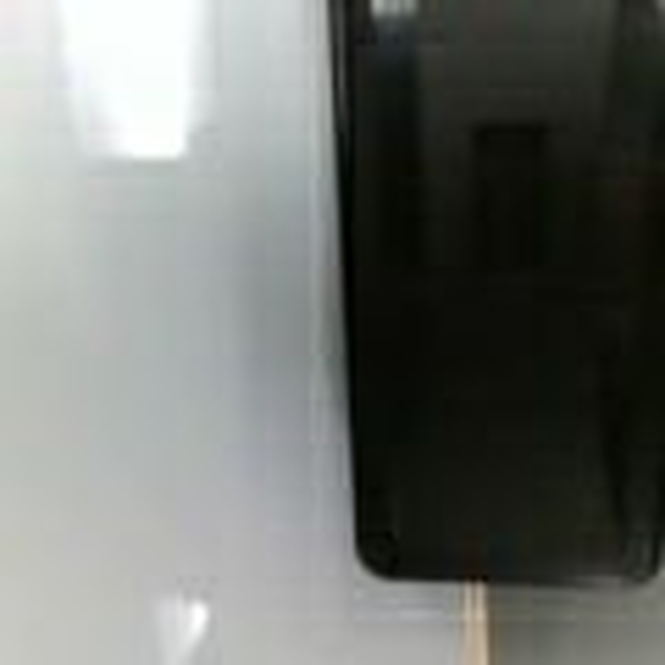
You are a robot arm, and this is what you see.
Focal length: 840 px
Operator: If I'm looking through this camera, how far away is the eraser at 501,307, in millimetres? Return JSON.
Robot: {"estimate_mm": 118}
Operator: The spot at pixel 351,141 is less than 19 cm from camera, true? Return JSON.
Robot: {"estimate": true}
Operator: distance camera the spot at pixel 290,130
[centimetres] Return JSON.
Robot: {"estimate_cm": 15.6}
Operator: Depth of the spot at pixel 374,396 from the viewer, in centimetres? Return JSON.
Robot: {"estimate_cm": 12.5}
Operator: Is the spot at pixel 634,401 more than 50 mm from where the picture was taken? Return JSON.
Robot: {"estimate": true}
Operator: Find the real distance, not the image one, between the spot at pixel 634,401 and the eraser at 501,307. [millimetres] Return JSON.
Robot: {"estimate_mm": 23}
